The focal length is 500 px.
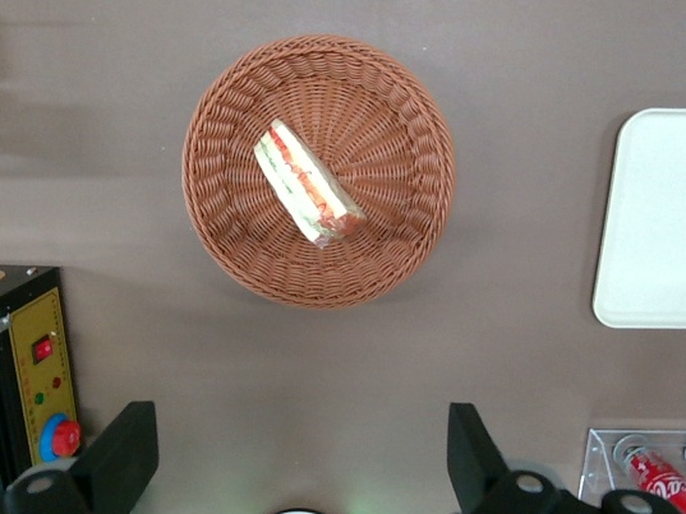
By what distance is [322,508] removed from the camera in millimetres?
721

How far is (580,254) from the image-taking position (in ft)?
1.992

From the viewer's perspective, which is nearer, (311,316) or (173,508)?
(311,316)

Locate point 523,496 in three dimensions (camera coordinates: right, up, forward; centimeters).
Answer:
(3.6, -4.9, 10.0)

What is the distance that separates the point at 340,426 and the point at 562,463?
316 mm

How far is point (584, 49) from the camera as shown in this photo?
54.2 cm

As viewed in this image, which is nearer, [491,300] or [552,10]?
[552,10]

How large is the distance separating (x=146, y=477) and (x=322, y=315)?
1.624 feet

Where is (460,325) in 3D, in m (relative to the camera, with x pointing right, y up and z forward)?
(0.151, -0.088, 0.637)

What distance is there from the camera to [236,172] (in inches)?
22.74

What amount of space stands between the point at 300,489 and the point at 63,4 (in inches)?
26.89

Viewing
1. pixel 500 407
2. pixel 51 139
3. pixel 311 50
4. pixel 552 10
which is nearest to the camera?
pixel 311 50

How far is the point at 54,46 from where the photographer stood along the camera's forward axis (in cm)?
55.2

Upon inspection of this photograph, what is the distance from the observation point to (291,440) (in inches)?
27.16

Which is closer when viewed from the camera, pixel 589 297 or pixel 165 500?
pixel 589 297

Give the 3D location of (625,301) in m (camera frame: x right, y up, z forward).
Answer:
(0.356, -0.056, 0.622)

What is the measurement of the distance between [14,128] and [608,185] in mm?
705

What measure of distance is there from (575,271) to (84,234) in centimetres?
61.1

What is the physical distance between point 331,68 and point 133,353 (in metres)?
0.444

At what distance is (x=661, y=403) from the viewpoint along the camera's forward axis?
662mm

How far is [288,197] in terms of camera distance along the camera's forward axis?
0.502m

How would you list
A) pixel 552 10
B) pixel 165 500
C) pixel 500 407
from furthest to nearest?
1. pixel 165 500
2. pixel 500 407
3. pixel 552 10

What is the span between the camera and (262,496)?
2.352 feet
